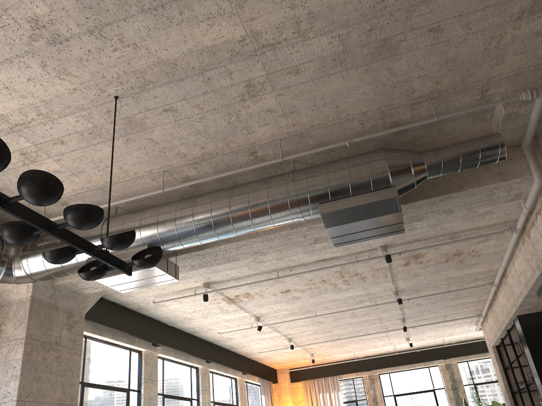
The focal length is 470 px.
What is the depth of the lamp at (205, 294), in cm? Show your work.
Opposite edges: (205, 282), (205, 302)
Real size ≈ 28.5 cm
Size in the image = 302 - 282 = 20 px
Distance = focal length * real size / size in the image = 470 * 28.5 / 20 = 669.8 cm
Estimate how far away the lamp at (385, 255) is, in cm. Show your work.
Opposite edges: (380, 246), (389, 263)
Real size ≈ 24.9 cm
Size in the image = sqrt((389 - 380)^2 + (263 - 246)^2) = 19 px
Distance = focal length * real size / size in the image = 470 * 24.9 / 19 = 615.9 cm
